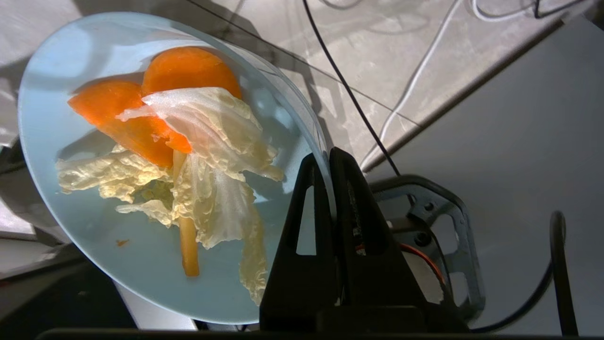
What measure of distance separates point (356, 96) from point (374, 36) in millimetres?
148

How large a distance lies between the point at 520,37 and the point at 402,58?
0.255 m

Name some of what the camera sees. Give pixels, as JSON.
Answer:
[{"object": "scraps", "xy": [188, 142]}, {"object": "light-blue dish", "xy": [71, 226]}]

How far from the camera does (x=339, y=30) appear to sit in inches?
22.23

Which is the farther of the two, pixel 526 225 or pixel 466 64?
pixel 466 64

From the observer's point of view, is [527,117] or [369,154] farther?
[369,154]

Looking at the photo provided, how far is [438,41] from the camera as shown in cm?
61.4

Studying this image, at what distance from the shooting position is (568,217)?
0.503m

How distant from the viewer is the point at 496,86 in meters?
0.675

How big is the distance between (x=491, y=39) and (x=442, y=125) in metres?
0.211

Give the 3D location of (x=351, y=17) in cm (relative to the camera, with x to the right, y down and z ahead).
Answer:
(8.6, -27.9, 54.7)

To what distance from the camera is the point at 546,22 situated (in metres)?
0.612

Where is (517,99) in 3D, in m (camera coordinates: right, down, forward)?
(0.445, -0.150, 0.628)

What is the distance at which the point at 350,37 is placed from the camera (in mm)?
581

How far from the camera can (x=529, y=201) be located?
0.554 m

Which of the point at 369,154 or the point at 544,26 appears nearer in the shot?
the point at 544,26

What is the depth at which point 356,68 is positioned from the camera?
64.2 cm

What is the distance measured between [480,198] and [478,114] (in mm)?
200
